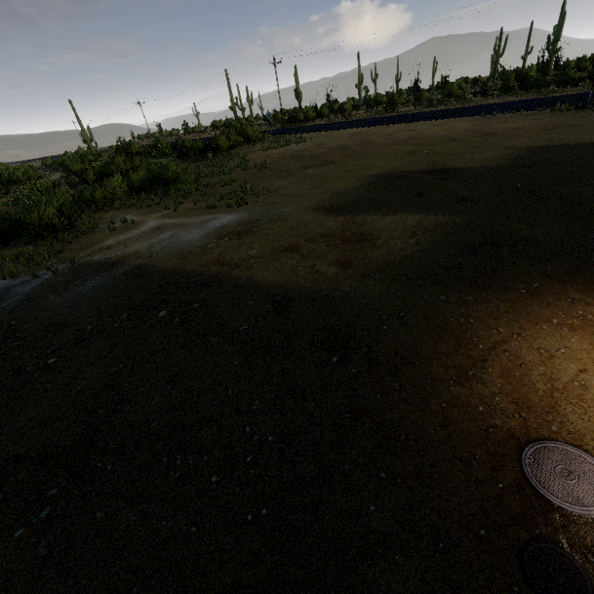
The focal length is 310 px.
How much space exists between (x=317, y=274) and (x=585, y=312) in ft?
14.8

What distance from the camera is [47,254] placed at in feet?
39.7

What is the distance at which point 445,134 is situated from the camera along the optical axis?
61.8ft

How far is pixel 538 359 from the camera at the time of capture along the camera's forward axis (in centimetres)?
378

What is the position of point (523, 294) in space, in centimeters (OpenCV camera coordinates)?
(368, -5, 501)

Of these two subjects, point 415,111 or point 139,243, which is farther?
point 415,111

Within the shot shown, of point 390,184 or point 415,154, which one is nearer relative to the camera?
point 390,184

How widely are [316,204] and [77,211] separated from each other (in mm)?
14600

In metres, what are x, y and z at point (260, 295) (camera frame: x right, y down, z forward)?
(-0.76, -0.04, 6.61)

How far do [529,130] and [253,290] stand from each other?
17898mm

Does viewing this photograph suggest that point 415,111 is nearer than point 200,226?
No

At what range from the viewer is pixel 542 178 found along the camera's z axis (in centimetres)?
973

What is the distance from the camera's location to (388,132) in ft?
76.2

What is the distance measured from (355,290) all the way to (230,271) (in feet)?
11.0

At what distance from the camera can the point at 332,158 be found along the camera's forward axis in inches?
734

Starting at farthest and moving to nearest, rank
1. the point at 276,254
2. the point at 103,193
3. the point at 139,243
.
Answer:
1. the point at 103,193
2. the point at 139,243
3. the point at 276,254

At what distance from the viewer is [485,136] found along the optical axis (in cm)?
1660

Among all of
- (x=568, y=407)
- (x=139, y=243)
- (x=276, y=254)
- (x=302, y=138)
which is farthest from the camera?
(x=302, y=138)

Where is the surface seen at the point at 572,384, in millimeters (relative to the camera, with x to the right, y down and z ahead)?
(3057, 973, 3421)

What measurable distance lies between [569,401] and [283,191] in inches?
505

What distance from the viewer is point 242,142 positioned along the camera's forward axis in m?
29.2

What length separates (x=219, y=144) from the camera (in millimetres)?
27523

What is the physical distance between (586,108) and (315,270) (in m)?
21.8
